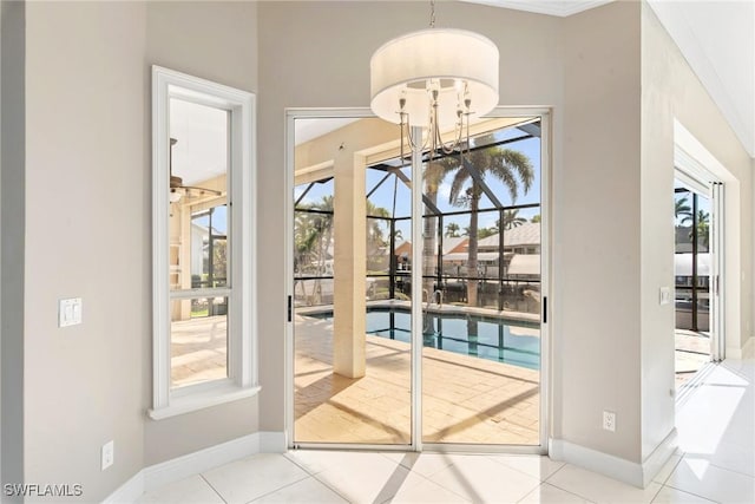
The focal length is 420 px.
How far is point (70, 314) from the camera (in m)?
1.94
